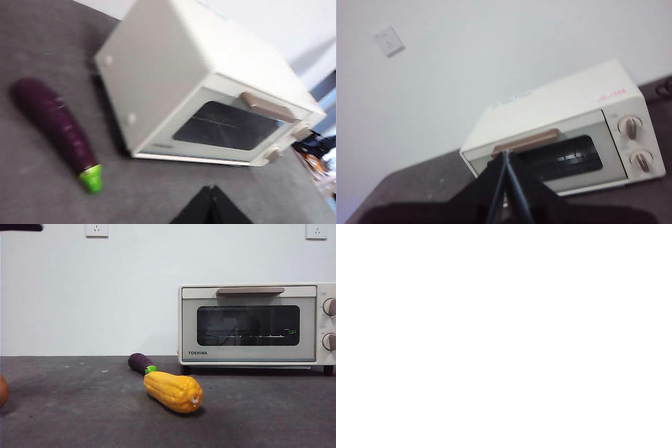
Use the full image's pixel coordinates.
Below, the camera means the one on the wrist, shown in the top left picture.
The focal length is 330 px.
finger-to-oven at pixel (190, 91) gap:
0.29 metres
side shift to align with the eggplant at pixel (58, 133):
Left 0.18 metres
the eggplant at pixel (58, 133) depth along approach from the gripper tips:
0.27 metres
